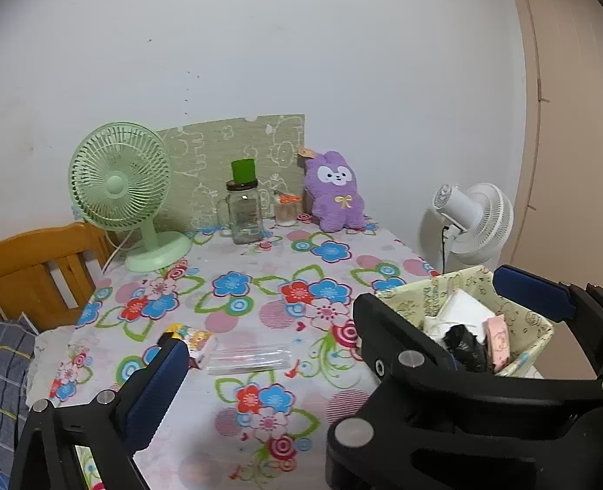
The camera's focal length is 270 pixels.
The depth at pixel (109, 149) is 35.5 cm.
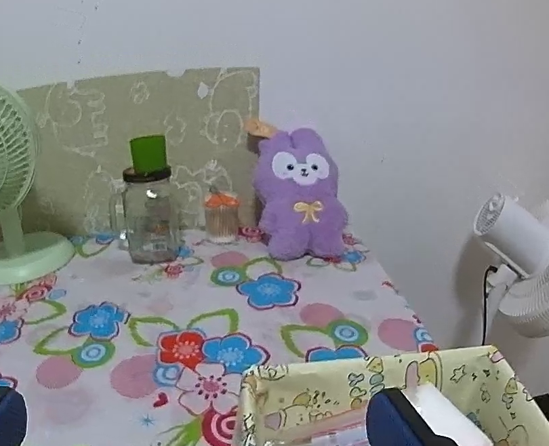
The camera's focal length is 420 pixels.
The depth at pixel (30, 354) is 38.5 cm.
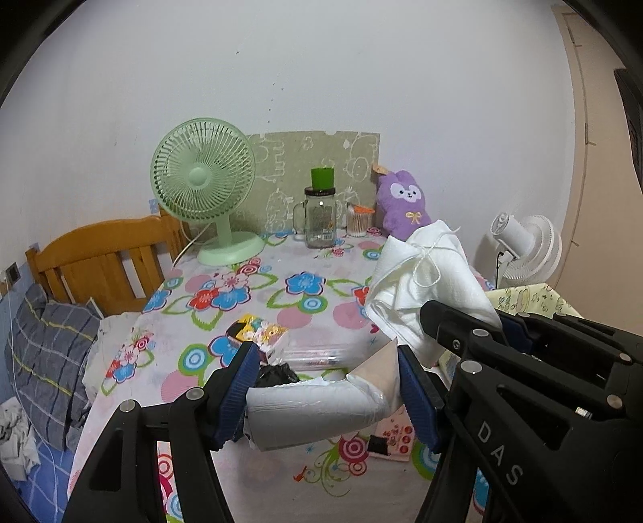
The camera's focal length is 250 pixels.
The depth at pixel (187, 254) is 58.0 cm.
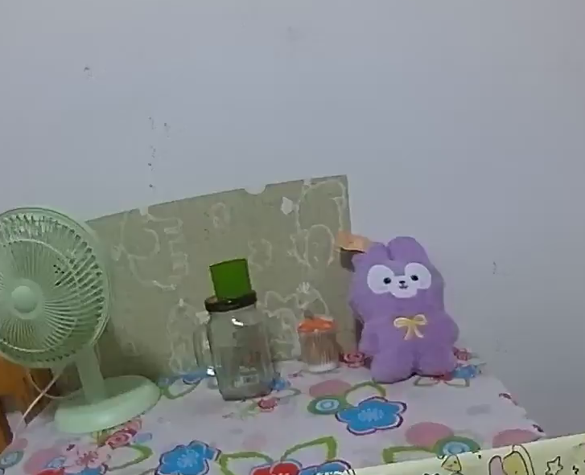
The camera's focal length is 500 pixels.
The depth at pixel (322, 48) is 74.0 cm.
